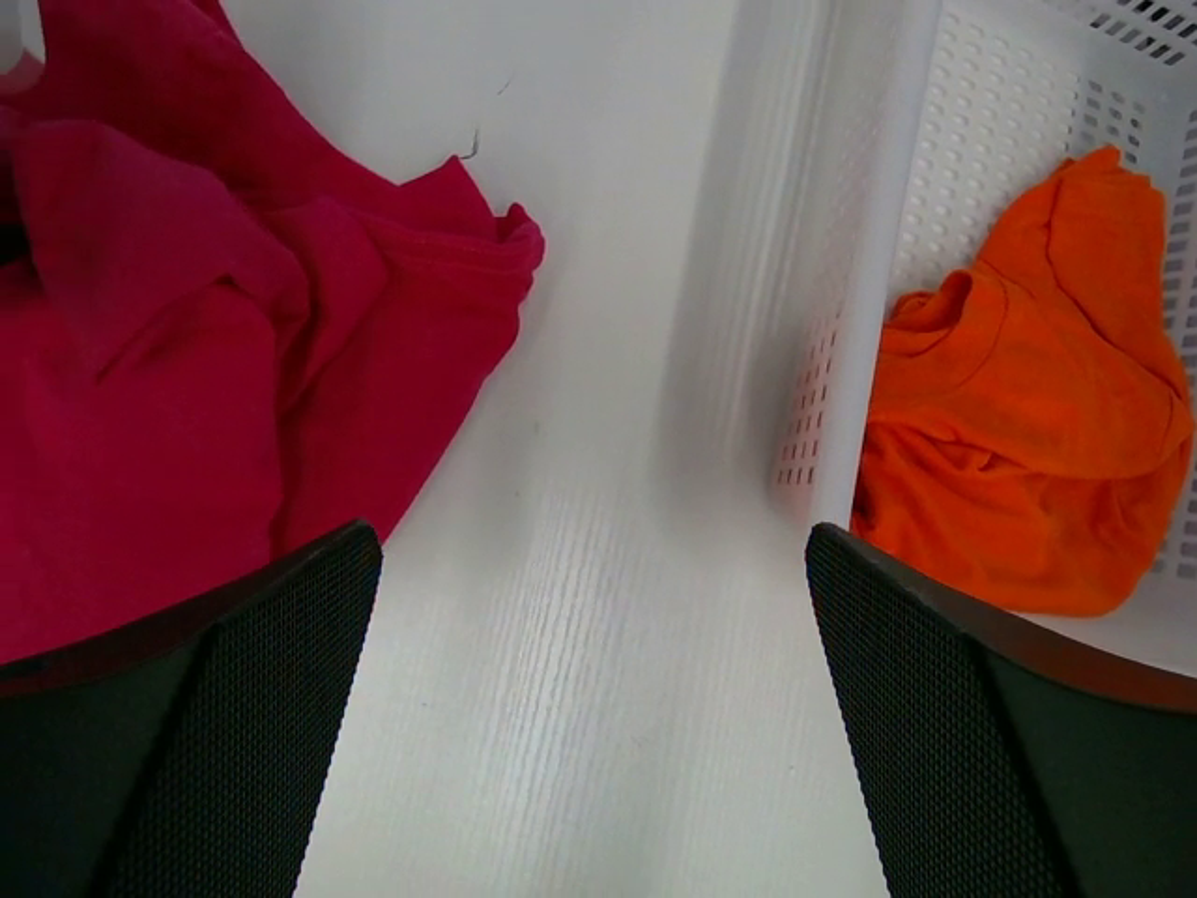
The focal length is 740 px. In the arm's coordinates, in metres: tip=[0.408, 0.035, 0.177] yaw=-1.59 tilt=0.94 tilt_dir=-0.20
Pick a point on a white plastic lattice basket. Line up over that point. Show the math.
White plastic lattice basket: pixel (954, 101)
Going straight down, the gripper lands at: (503, 508)
Offset right in the image ≈ 0.220 m
Offset up in the image ≈ 0.199 m
Image right, in the arm's axes = (cos(yaw), sin(yaw)) = (cos(-1.59), sin(-1.59)) = (-0.019, -1.000)
Image up, in the arm's axes = (-sin(yaw), cos(yaw)) = (1.000, -0.019)
Move = offset right × image right + offset up × image up = 0.220 × (-0.019, -1.000) + 0.199 × (1.000, -0.019) = (0.195, -0.224) m
Target = tip + move = (0.408, 0.035) + (0.195, -0.224) = (0.603, -0.189) m
Distance to move = √(0.195² + (-0.224)²) = 0.297 m
Lined up to begin with (within 0.02 m)? 0.297 ≥ 0.02, so no
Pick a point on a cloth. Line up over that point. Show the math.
Cloth: pixel (1029, 434)
Going straight down, the gripper lands at: (503, 508)
Offset right in the image ≈ 0.208 m
Offset up in the image ≈ 0.031 m
Image right, in the arm's axes = (cos(yaw), sin(yaw)) = (cos(-1.59), sin(-1.59)) = (-0.019, -1.000)
Image up, in the arm's axes = (-sin(yaw), cos(yaw)) = (1.000, -0.019)
Move = offset right × image right + offset up × image up = 0.208 × (-0.019, -1.000) + 0.031 × (1.000, -0.019) = (0.027, -0.209) m
Target = tip + move = (0.408, 0.035) + (0.027, -0.209) = (0.435, -0.174) m
Distance to move = √(0.027² + (-0.209)²) = 0.211 m
Lined up to begin with (within 0.02 m)? 0.211 ≥ 0.02, so no
